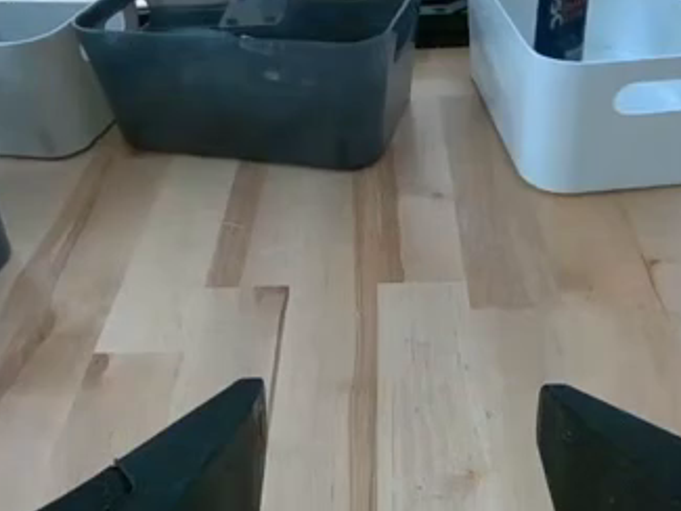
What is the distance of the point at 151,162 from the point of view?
0.438 metres

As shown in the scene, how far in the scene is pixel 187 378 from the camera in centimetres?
29.6

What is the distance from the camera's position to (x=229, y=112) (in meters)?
0.412

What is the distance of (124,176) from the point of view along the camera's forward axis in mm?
426

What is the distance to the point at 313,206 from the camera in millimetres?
390

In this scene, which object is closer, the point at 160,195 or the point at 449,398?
the point at 449,398

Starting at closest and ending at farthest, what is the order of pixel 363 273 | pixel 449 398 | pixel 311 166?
pixel 449 398 < pixel 363 273 < pixel 311 166

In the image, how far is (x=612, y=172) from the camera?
0.371m

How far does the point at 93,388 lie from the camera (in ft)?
0.963

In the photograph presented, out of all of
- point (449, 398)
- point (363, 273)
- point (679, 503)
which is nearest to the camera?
point (679, 503)

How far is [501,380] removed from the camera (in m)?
0.284

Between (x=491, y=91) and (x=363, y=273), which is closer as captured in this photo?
(x=363, y=273)

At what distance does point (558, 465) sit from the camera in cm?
9.7

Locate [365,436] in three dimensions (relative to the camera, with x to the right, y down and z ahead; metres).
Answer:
(0.010, 0.072, 0.266)

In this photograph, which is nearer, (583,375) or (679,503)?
(679,503)

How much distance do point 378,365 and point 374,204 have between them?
121 millimetres

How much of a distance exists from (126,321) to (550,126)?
0.775 ft

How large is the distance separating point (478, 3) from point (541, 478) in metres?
0.311

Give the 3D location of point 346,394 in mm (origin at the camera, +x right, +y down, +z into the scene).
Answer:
(3, 59, 283)

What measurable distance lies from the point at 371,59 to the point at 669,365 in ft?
0.705

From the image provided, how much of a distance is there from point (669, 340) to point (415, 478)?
0.133 m

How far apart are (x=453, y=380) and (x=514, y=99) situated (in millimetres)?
176

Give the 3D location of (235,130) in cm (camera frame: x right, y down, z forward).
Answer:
(-6.4, -7.6, 42.0)
